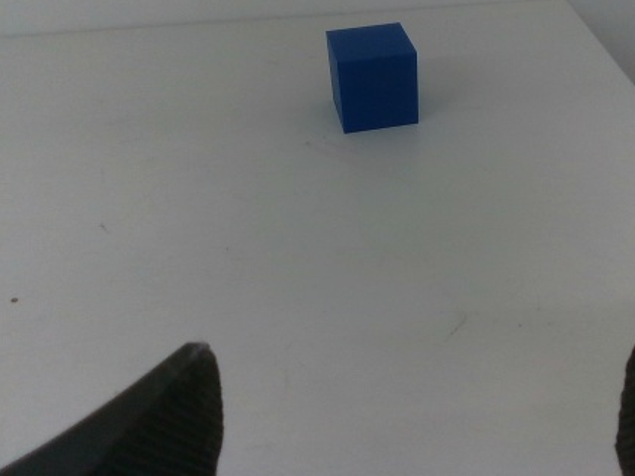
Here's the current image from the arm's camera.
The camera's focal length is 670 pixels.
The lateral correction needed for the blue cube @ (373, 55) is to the left.
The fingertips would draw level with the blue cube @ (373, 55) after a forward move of 32.7 cm.
